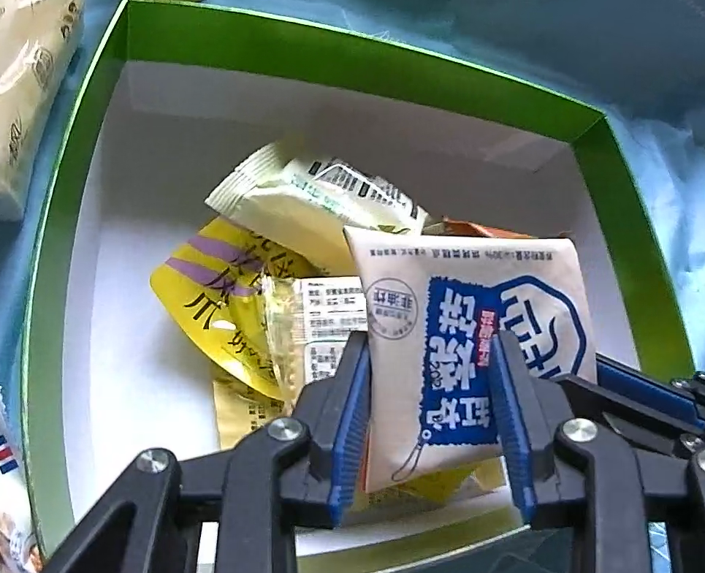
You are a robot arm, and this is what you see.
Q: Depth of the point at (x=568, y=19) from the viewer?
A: It's about 13.0 in away.
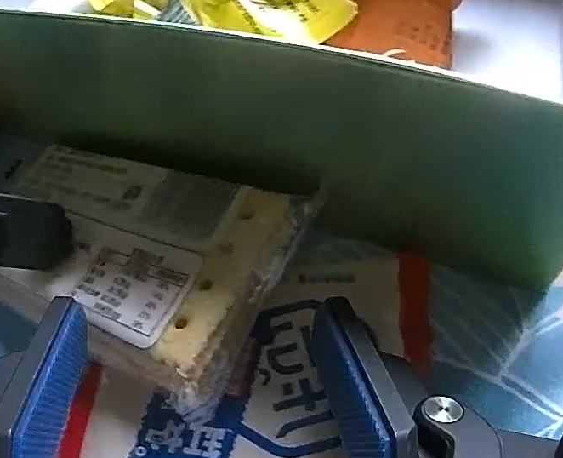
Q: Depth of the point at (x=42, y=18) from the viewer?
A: It's about 4.7 in away.
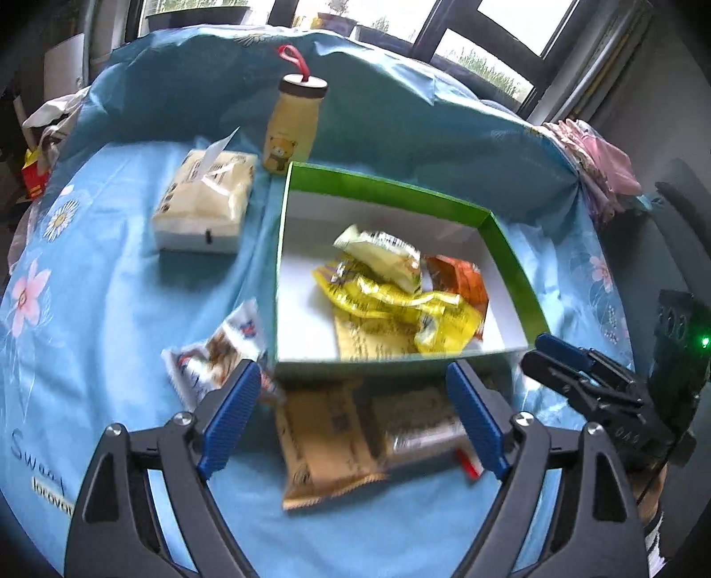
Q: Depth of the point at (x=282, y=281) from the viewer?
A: It's about 9.9 in away.
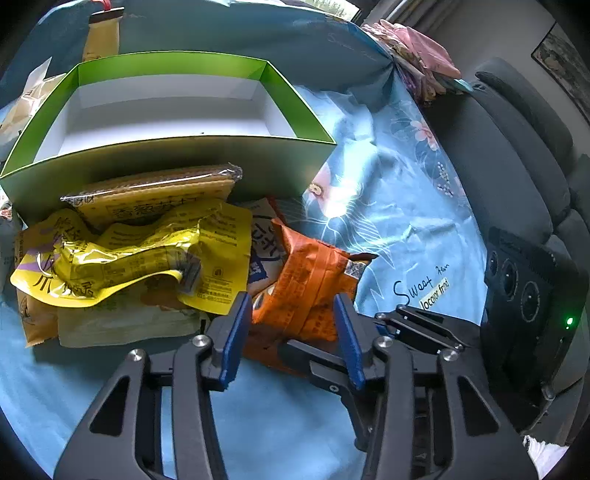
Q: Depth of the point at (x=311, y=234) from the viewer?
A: It's about 8.1 in away.
